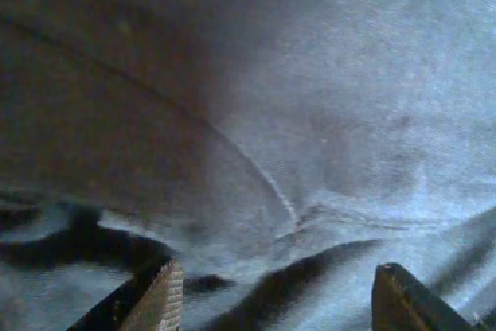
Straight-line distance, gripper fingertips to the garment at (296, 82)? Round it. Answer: 2 in
